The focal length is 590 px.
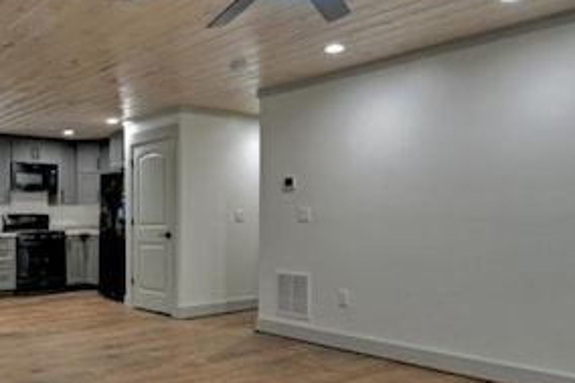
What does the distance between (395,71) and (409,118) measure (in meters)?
0.40

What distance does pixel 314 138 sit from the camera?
5410 mm

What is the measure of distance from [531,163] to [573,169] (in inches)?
9.7

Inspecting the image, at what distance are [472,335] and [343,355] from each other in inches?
39.1

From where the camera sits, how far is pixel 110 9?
3.30 m

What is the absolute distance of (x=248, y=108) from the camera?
6709 millimetres

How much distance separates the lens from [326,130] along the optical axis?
5.34 metres

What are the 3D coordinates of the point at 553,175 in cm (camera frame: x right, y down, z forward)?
(163, -9, 420)

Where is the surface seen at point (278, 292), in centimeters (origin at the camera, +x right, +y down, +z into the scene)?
(-12, 96, 560)

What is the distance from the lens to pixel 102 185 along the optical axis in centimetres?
776

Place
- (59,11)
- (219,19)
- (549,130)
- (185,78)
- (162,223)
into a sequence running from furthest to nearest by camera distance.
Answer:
1. (162,223)
2. (185,78)
3. (549,130)
4. (59,11)
5. (219,19)

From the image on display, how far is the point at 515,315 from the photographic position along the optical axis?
4311 mm

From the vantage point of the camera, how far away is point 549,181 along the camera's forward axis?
422 centimetres

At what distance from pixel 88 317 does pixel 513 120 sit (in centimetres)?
446

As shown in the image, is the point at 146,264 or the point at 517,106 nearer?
the point at 517,106

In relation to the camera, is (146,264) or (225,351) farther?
(146,264)

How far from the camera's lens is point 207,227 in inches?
257

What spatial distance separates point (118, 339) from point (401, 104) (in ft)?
10.2

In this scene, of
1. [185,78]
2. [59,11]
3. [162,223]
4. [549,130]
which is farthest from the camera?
[162,223]

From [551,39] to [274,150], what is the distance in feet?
7.78

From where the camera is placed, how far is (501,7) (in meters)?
3.92

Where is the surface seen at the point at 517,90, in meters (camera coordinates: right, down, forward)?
(1.46, -0.66, 4.36)
